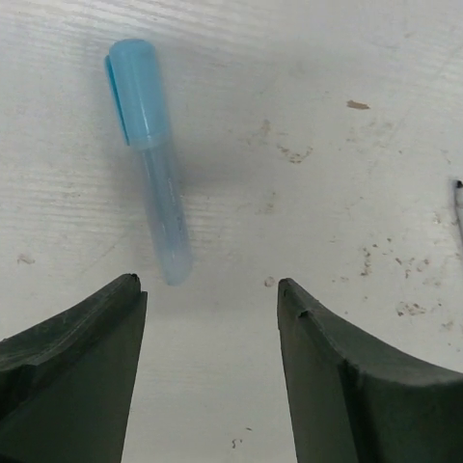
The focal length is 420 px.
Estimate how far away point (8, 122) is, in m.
0.196
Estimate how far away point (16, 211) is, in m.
0.213
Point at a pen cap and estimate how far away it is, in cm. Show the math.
Pixel: (132, 68)
Edge pixels: (125, 39), (149, 146)
Apparent span = sqrt((149 - 125)^2 + (146 - 39)^2) = 110 px
Real span ≈ 4.6 cm
Distance from the camera = focal length * real span / apparent span = 420 * 4.6 / 110 = 17.6 cm
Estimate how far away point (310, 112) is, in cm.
21.6
